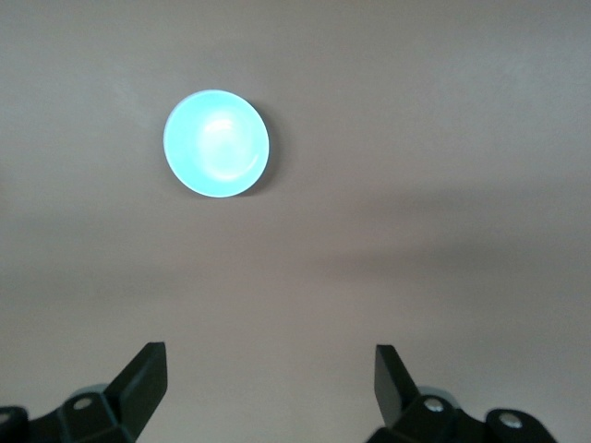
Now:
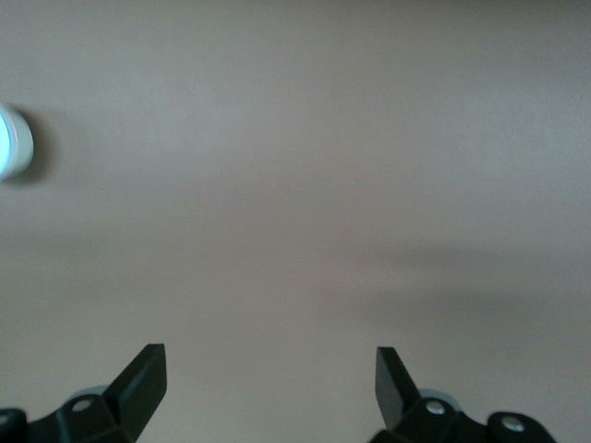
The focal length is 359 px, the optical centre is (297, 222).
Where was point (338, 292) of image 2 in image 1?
[312, 308]
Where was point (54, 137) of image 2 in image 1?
out of view
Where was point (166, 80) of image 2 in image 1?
[80, 89]
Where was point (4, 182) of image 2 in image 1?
out of view
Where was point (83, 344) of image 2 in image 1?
[39, 393]
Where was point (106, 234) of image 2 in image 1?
[43, 273]
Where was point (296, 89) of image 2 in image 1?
[234, 84]
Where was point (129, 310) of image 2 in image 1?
[84, 352]
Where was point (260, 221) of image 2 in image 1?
[214, 240]
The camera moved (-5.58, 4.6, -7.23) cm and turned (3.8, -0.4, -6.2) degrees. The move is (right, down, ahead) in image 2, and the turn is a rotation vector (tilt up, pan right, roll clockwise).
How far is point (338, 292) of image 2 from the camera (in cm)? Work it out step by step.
In image 1: (312, 308)
Lens distortion: small
Corrected for the turn = (312, 308) rotated by (-3.8, 0.4, 6.2) degrees = (304, 335)
Shift in y = 335 - 292 = 43 px
Pixels from centre = 335 - 222 = 113 px
Depth = (focal length · move down - pixels from centre · move ahead) / shift = (359 · 4.6 - 113 · (-7.23)) / 43 = (1651.4 - (-816.99)) / 43 = 2468.39 / 43 = 57.4 cm
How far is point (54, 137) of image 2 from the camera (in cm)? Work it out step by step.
In image 1: out of view, so can't triangulate
Depth by eye ≈ 54.1 cm
